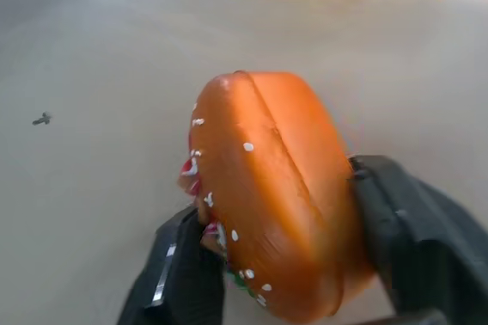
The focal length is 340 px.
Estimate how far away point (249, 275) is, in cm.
7.7
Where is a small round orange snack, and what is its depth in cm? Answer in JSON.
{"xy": [266, 171], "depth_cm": 7.5}
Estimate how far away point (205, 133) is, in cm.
8.8
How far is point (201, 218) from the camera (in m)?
0.088
